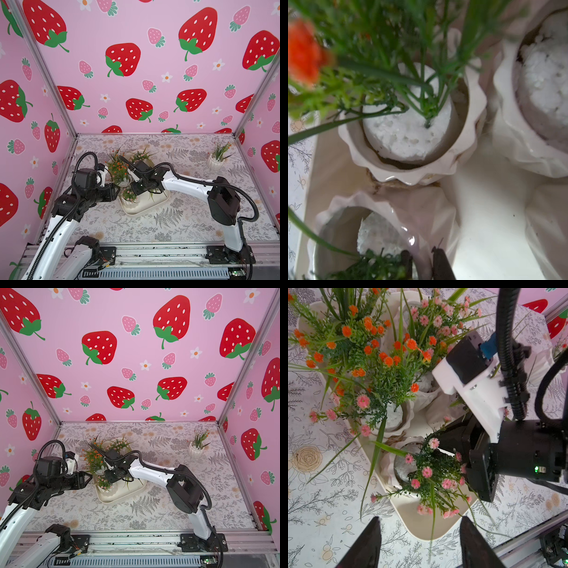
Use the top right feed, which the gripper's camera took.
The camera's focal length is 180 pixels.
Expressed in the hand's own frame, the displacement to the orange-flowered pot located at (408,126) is 0.8 centimeters to the left, 5.6 centimeters up and 4.2 centimeters forward.
